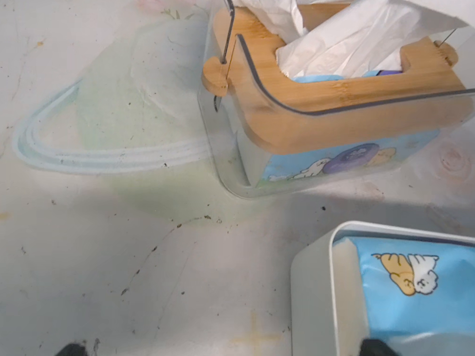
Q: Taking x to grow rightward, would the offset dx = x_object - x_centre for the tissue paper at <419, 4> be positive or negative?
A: positive
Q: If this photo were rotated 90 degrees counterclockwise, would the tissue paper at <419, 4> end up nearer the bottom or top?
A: top
